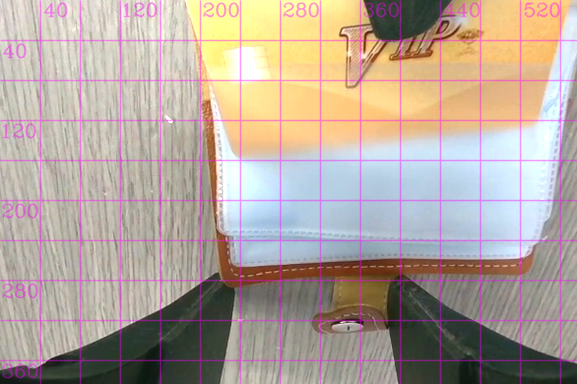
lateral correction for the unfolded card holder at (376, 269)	right
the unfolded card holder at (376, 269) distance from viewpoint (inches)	5.3
